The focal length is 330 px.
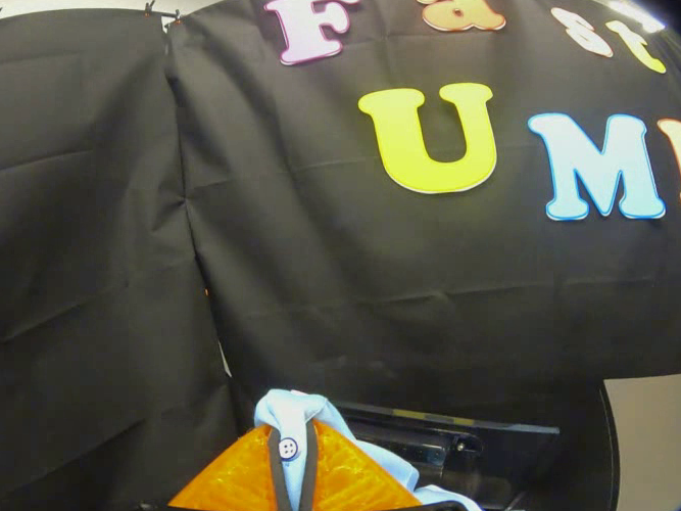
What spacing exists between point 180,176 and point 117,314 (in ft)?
1.384

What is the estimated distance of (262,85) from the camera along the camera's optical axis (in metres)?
0.750

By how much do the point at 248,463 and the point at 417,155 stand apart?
2.591 feet

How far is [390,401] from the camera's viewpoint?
2.775 feet

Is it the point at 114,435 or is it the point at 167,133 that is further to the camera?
the point at 167,133

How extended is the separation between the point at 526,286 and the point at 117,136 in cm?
105.7

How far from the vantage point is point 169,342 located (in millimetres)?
667

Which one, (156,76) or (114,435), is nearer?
(114,435)

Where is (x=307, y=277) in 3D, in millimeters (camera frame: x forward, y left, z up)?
(817, 80, -61)

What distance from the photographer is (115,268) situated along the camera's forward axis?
59.4 centimetres

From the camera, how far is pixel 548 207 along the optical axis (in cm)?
69.1

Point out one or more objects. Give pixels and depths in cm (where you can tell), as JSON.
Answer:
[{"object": "washing machine", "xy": [455, 448], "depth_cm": 28.9}, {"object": "light blue garment", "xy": [293, 412]}]

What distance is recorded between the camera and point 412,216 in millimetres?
785

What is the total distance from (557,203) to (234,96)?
2.819ft

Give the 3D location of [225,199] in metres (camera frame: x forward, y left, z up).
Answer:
(0.781, 0.279, 0.163)

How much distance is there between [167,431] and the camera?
24.29 inches

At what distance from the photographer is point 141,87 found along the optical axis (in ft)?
2.186

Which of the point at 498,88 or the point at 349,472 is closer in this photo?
the point at 349,472
